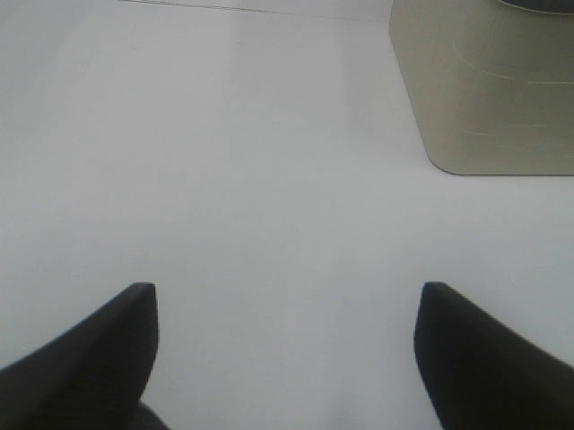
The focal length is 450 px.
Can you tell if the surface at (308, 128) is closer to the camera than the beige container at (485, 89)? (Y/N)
N
